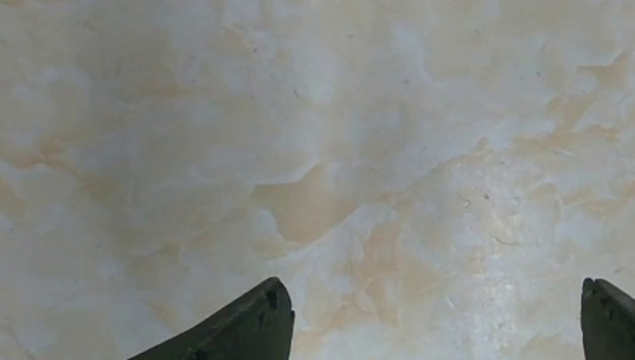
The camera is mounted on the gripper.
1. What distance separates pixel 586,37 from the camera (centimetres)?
26.6cm
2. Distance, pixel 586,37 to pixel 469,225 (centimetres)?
10.0cm
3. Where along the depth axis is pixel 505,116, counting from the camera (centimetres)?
26.3cm
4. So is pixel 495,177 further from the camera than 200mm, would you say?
yes
